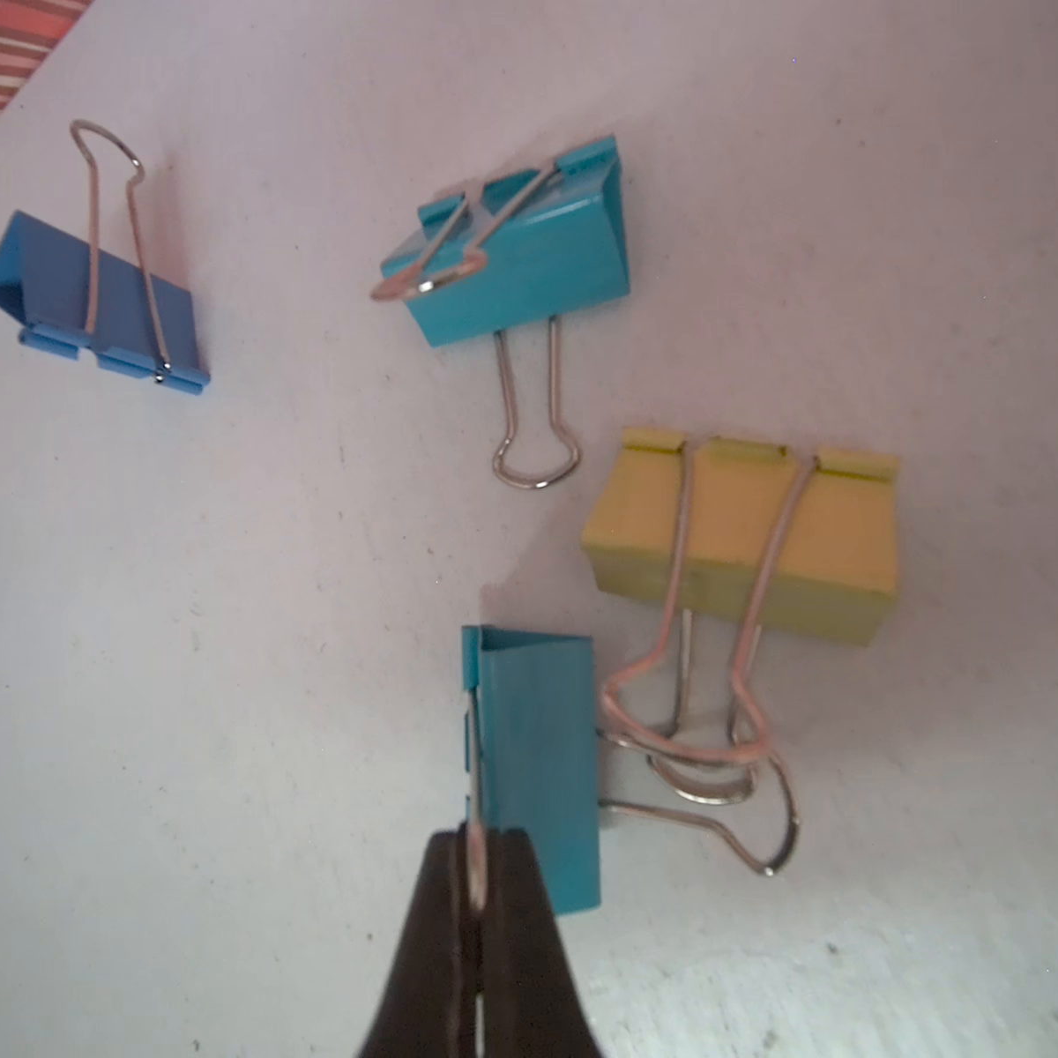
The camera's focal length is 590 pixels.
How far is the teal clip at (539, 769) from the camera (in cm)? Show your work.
True span ≈ 2.7 cm
Edges: (468, 772), (598, 767)
Apparent span = √((598 − 468)² + (772 − 767)²) = 130 px
Distance from the camera = focal length × true span ÷ apparent span = 590 × 2.7 ÷ 130 = 12.3 cm
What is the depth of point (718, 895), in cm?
12.1
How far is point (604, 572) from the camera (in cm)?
12.2
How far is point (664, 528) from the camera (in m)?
0.114
